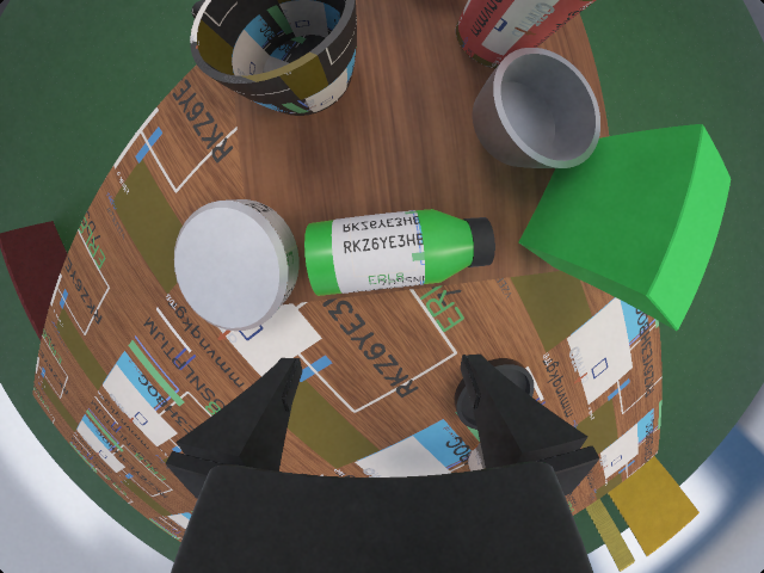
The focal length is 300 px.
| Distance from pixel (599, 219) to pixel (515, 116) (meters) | 0.093 |
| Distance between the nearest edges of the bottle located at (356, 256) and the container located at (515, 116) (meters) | 0.040 |
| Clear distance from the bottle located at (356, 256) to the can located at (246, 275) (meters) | 0.015 |
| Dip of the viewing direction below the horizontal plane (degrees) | 73 |
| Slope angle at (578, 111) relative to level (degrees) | 86 |
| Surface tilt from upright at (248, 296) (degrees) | 90 |
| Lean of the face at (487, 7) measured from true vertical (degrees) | 0 |
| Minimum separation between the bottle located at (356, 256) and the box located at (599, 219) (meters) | 0.033 |
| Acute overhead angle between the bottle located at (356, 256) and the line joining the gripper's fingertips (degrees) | 5 |
